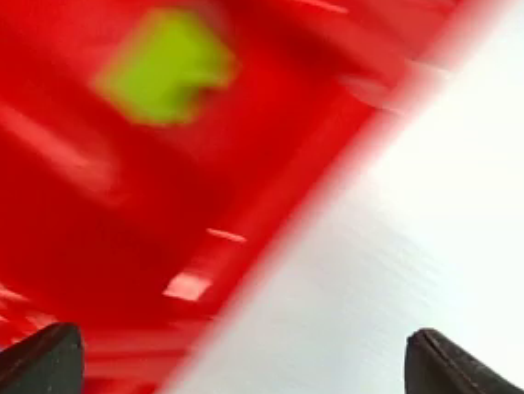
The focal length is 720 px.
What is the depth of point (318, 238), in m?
0.27
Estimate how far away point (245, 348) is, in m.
0.28
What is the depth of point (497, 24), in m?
0.23
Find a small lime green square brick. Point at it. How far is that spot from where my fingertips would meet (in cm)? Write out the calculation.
Where the fingertips would meet: pixel (238, 342), depth ≈ 14.9 cm
Small lime green square brick: pixel (171, 59), depth ≈ 22.9 cm
Forward = object depth − fingertip depth = 22.9 − 14.9 = 8.0 cm
Right of the fingertips ≈ -2.4 cm
Down from the fingertips ≈ -8.1 cm
Distance = √(forward² + right² + down²) = √(8.0² + (-2.4)² + (-8.1)²) = 11.6 cm
